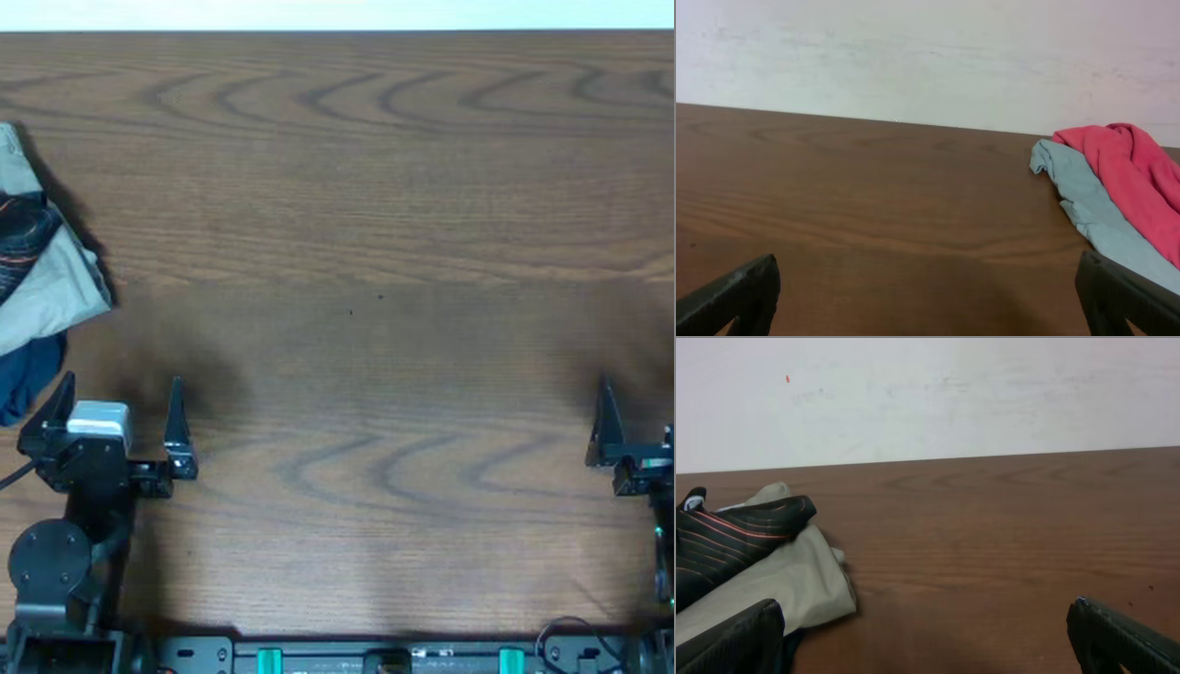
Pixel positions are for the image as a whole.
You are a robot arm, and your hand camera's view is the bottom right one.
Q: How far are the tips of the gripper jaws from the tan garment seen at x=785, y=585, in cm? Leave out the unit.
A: 18.9
